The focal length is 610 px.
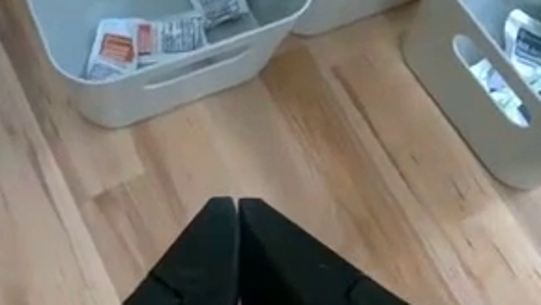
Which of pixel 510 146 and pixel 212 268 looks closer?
pixel 212 268

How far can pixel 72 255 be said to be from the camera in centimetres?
31.9

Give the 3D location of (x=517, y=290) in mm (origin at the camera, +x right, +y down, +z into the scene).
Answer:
(135, 76, 362)

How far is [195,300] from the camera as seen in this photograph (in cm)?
6.8

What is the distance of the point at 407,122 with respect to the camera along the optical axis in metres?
0.382

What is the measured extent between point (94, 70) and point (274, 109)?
0.110 meters

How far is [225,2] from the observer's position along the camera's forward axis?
0.372m

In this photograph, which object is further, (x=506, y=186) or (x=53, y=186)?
(x=506, y=186)

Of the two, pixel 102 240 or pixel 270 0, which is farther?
pixel 270 0

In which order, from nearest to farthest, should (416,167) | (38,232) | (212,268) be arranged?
(212,268), (38,232), (416,167)

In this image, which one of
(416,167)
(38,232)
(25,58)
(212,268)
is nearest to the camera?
(212,268)

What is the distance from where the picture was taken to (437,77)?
37.3cm

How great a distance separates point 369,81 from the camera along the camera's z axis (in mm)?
387

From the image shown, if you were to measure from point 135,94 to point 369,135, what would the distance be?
0.486ft

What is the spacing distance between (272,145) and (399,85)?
0.092 m

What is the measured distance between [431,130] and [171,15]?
17.4 centimetres

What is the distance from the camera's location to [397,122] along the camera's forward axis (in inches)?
15.01

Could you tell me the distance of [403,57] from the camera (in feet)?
1.301

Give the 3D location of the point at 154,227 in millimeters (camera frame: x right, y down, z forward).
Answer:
(-65, 41, 333)

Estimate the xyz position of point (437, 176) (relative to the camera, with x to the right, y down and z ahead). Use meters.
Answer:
(0.096, 0.014, 0.375)

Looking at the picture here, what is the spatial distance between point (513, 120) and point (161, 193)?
0.191 m

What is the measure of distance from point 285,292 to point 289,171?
0.285 metres

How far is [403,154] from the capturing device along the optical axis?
37.5 centimetres
